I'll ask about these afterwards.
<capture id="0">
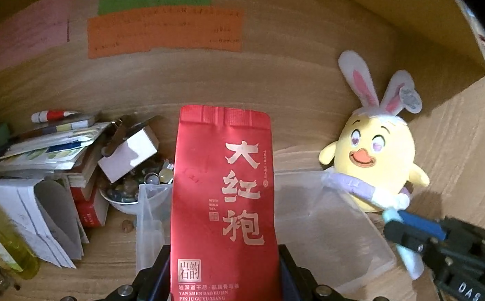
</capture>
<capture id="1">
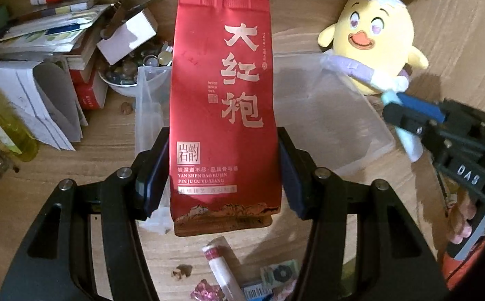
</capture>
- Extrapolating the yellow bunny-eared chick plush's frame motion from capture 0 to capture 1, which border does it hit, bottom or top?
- Top
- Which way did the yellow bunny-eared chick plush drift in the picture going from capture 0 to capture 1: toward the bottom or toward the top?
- Toward the top
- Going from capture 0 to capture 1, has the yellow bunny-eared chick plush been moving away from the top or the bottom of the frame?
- The bottom
